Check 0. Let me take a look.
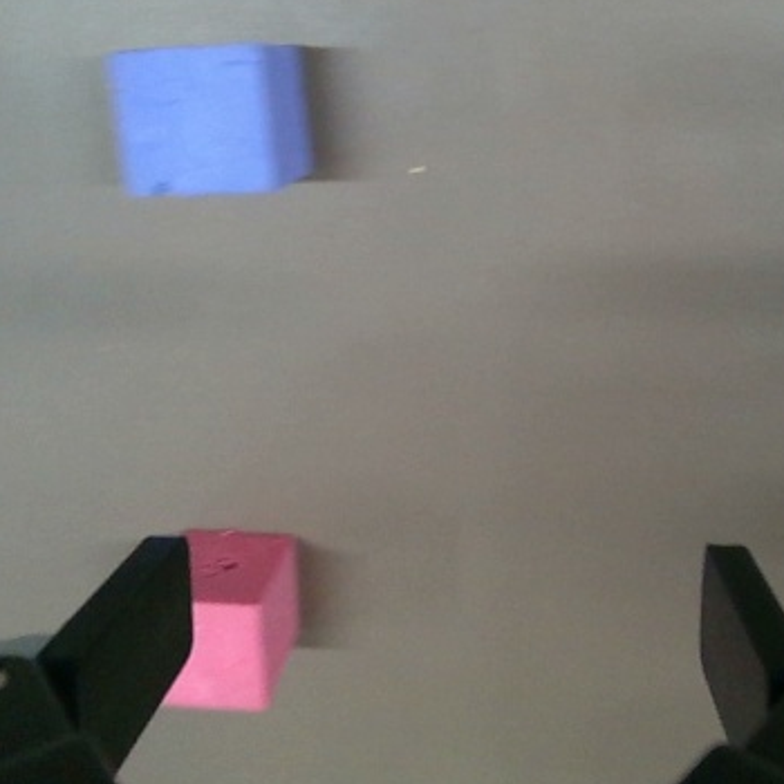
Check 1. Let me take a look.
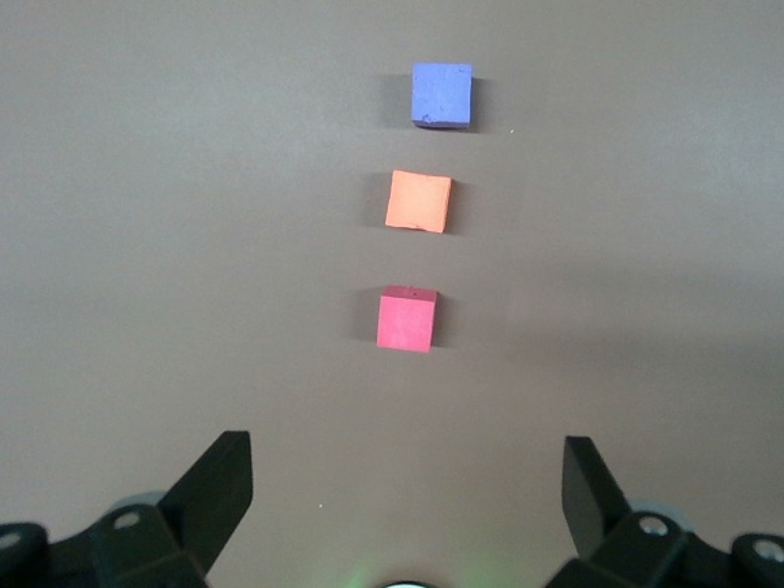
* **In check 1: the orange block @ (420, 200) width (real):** 6.5 centimetres.
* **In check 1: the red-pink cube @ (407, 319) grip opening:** 6.1 centimetres.
